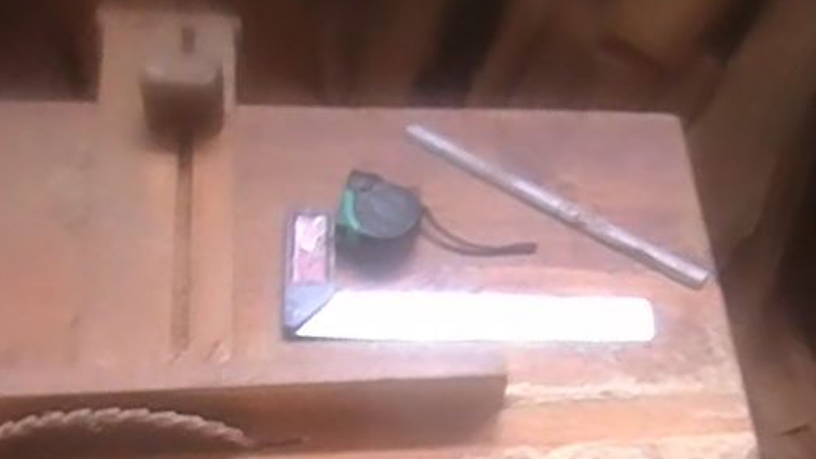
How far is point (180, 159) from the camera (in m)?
0.80
